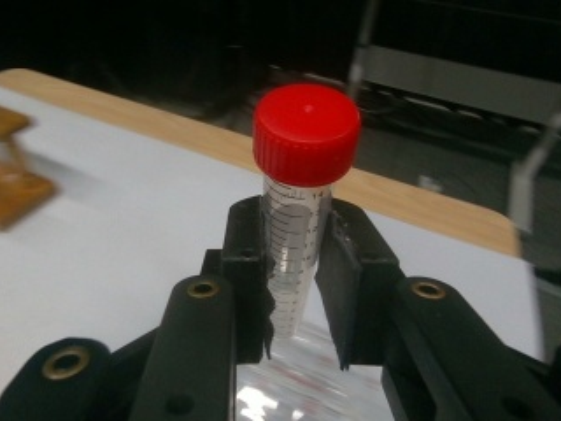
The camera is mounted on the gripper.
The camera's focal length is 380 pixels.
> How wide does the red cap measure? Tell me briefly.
roughly 1.6 cm
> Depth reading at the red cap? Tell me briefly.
5.9 cm.
